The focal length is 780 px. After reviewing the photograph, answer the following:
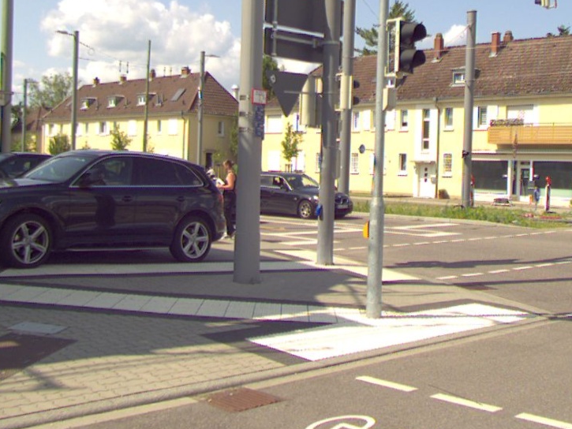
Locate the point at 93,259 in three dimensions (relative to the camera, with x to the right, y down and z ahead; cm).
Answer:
(-289, 65, 1172)

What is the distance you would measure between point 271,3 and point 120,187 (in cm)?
391

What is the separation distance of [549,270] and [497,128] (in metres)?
35.0

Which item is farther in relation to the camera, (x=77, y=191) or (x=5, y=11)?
(x=5, y=11)

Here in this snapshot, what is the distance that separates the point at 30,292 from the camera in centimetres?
867

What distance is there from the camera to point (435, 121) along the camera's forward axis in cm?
5117

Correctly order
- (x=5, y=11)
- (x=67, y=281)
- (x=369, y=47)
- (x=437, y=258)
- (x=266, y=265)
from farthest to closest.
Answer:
(x=369, y=47)
(x=5, y=11)
(x=437, y=258)
(x=266, y=265)
(x=67, y=281)

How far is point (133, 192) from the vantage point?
37.6 ft

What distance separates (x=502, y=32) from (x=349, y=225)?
33.8 meters

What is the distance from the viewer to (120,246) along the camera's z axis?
11379mm

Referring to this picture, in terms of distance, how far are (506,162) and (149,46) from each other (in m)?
33.3

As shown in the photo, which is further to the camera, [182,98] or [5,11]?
[182,98]

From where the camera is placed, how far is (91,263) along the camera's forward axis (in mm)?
11201

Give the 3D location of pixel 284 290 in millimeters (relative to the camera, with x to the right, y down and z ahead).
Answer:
(-20, 917, 9913)

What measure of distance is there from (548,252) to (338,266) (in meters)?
5.65

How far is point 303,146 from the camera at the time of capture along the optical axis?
196 ft

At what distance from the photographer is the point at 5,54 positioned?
1878 cm

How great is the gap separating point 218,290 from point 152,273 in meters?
1.50

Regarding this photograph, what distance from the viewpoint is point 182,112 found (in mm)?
70024

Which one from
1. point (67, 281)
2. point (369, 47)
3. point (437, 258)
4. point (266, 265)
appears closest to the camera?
point (67, 281)

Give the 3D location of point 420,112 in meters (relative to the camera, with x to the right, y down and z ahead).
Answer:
(8.95, -6.59, 52.01)

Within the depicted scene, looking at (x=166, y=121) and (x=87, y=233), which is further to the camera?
(x=166, y=121)

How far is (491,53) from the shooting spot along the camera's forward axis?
51.6m
